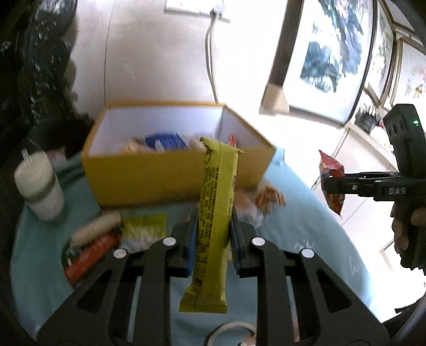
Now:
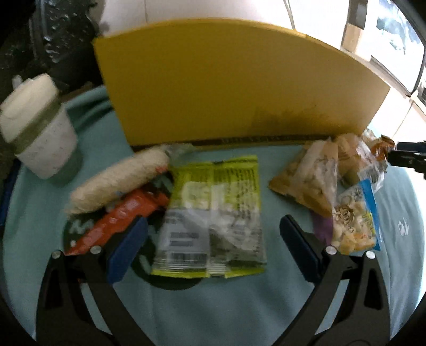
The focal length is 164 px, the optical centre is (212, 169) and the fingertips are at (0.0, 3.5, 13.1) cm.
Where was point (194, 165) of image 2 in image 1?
[133, 219]
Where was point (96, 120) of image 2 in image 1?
[72, 182]
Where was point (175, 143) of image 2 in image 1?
[125, 207]
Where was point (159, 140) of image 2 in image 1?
[115, 202]
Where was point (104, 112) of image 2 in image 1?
[77, 176]
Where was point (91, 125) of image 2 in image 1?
[70, 186]
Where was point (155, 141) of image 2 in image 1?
[112, 203]
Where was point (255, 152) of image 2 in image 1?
[167, 210]
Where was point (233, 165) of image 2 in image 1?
[152, 218]
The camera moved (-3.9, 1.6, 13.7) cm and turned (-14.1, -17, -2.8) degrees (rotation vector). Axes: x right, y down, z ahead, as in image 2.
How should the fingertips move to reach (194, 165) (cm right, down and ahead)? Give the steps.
Match in image 1: (133, 219)
Lens distortion: too large to triangulate
Depth ≈ 13.8 cm
Right of the camera = (x - centre x) * depth / focal length = (194 - 212) * 13.8 / 164 = -1.5 cm
Down from the camera = (y - centre y) * depth / focal length = (165 - 169) * 13.8 / 164 = -0.3 cm
From the fingertips = (right, down, depth) - fingertips = (-1.5, -0.3, 13.8) - (0.0, 3.5, 13.1) = (-1.5, -3.8, 0.7) cm
Between the fingers? no
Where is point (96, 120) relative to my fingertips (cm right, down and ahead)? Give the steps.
Match in image 1: (72, 182)
Lens distortion: too large to triangulate
Depth ≈ 18.7 cm
Right of the camera ≈ -17.0 cm
Down from the camera ≈ -7.2 cm
From the fingertips = (right, down, depth) - fingertips = (-17.0, -7.2, 18.7) - (0.0, 3.5, 13.1) = (-17.0, -10.7, 5.6) cm
Between the fingers? no
